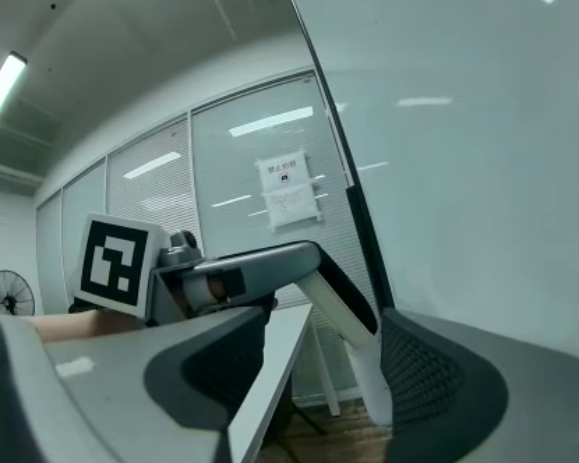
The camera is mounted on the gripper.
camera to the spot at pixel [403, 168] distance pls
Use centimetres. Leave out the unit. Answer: 13.1
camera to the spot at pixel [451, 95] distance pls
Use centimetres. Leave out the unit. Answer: 6.4
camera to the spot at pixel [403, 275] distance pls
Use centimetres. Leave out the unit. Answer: 18.1
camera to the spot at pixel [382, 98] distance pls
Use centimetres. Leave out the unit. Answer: 12.6
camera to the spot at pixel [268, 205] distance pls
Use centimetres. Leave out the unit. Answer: 134.0
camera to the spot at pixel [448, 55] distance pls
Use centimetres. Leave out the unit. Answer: 5.5
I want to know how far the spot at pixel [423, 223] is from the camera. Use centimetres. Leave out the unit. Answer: 12.5
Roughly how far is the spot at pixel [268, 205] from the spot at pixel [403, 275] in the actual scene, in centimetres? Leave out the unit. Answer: 120.1
